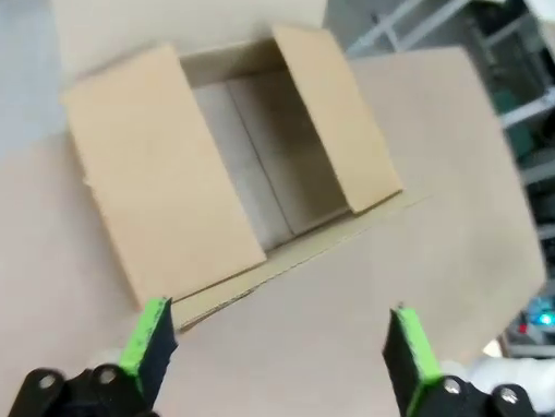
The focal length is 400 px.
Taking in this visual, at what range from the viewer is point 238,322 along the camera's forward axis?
496 millimetres

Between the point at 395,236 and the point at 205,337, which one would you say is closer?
the point at 205,337

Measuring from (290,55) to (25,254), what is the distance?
0.394 metres

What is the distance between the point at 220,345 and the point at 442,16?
1776mm

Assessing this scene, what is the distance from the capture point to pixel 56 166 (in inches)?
17.32

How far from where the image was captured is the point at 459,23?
227.6 cm

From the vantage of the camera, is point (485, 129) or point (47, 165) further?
point (485, 129)

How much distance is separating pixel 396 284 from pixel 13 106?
133.4 cm

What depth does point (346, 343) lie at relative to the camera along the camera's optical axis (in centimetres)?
55.3

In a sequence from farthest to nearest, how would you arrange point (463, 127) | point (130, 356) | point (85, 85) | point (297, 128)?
point (463, 127) > point (297, 128) > point (85, 85) > point (130, 356)

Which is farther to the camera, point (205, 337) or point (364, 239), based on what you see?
point (364, 239)

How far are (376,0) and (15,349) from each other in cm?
231.0

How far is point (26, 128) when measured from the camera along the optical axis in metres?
1.159

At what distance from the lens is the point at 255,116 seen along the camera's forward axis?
0.563 meters

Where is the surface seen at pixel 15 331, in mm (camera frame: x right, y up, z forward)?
(-307, -145, 380)

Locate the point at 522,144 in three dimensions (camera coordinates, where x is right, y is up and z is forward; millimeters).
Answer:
(1477, 384, 2040)

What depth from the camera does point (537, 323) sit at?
1.900 meters

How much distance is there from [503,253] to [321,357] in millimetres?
483

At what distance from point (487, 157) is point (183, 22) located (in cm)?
68.9

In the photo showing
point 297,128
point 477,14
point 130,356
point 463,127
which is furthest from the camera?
point 477,14

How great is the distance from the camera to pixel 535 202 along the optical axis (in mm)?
1941

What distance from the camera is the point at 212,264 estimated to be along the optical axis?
1.205ft

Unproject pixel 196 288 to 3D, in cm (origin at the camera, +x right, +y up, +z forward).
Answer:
(-7.5, -7.6, 36.2)
